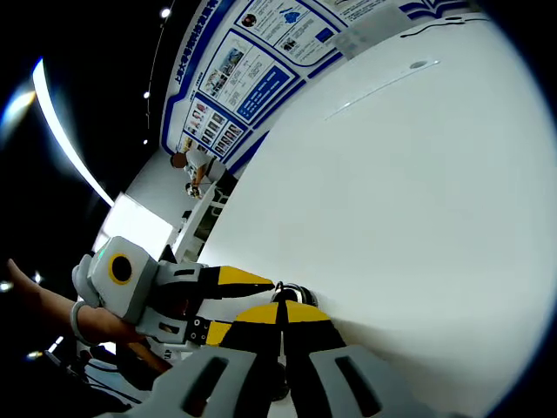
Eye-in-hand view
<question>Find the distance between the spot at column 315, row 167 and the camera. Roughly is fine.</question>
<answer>27 centimetres</answer>
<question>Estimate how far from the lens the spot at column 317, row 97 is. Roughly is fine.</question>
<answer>56 centimetres</answer>
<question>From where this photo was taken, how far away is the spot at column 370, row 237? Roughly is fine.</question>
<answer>13 centimetres</answer>
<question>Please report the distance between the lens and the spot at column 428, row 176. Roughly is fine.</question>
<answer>11 centimetres</answer>
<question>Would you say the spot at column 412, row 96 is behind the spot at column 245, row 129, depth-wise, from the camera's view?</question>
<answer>no</answer>
